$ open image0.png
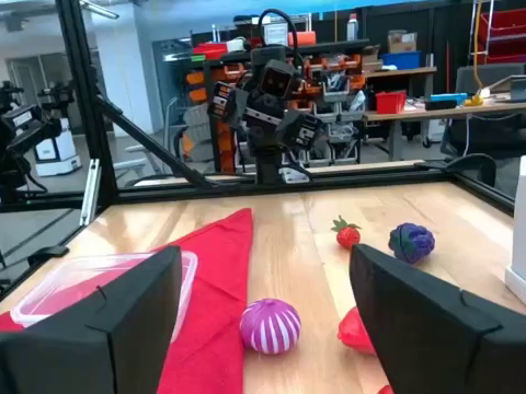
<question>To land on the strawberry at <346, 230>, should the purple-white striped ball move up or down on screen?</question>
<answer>up</answer>
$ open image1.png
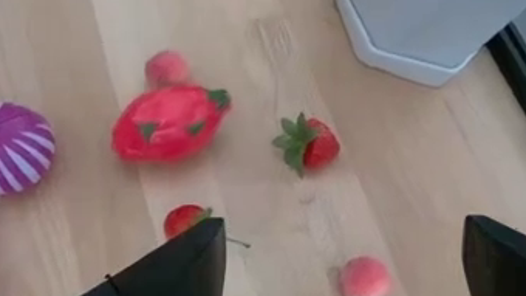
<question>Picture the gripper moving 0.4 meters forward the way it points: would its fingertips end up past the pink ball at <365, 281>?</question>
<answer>yes</answer>
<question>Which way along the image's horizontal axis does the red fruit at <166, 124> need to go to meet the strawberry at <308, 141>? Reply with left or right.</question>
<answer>right</answer>
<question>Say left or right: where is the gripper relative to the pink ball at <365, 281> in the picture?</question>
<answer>left</answer>
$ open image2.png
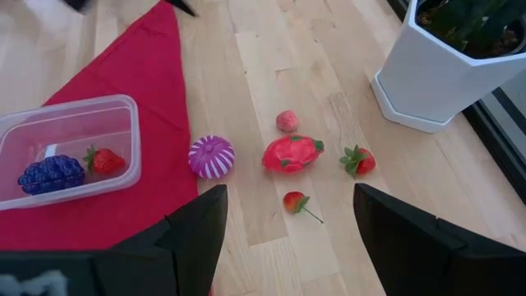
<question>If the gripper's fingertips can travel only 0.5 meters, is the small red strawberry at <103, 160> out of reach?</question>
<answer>no</answer>
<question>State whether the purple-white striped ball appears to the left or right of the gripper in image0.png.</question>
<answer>right</answer>
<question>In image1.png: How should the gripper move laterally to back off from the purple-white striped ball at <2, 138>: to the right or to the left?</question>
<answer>right</answer>
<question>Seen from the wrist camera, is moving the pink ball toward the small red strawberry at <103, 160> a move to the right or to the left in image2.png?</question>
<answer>left</answer>
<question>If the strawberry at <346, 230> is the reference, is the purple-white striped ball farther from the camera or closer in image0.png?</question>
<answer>closer</answer>
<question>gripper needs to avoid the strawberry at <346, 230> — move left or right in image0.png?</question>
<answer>left</answer>
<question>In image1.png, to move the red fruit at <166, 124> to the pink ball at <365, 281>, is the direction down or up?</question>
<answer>down</answer>
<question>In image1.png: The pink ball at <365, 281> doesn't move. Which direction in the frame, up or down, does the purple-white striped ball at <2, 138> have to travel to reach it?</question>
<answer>down</answer>
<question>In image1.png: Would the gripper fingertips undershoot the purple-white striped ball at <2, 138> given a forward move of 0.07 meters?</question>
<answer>yes</answer>
